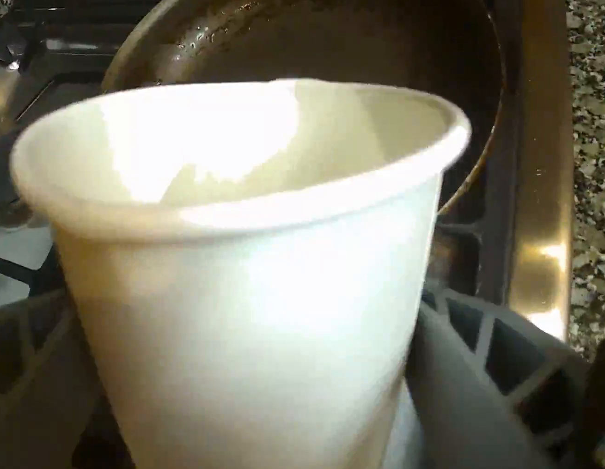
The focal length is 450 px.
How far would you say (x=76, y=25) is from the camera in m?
0.35

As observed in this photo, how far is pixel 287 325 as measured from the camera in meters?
0.06

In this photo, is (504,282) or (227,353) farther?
(504,282)

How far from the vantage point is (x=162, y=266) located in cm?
5.6

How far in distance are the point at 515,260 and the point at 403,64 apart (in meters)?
0.11

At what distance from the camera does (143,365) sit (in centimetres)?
6.9

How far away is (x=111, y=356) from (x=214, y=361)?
0.065 feet

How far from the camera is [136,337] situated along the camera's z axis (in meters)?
0.07

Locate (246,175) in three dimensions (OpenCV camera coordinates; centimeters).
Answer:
(-1.4, -1.4, 11.3)

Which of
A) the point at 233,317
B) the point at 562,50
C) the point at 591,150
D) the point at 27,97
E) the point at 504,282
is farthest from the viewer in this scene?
the point at 27,97

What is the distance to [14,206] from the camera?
28.8cm

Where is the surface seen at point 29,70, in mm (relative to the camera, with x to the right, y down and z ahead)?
(-239, -138, 346)

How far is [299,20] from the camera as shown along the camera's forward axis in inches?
10.04

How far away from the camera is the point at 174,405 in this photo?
2.84 inches

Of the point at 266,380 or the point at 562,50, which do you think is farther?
the point at 562,50

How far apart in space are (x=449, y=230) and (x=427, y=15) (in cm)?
11.1

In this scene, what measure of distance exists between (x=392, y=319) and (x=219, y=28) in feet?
0.80

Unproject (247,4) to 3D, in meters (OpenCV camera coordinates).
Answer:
(-0.033, -0.143, 0.261)

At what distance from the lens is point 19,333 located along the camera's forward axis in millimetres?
78

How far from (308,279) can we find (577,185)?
0.727 ft

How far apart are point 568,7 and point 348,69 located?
162 mm

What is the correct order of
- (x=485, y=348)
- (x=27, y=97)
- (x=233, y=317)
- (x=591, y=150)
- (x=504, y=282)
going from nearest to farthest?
(x=233, y=317), (x=485, y=348), (x=504, y=282), (x=591, y=150), (x=27, y=97)
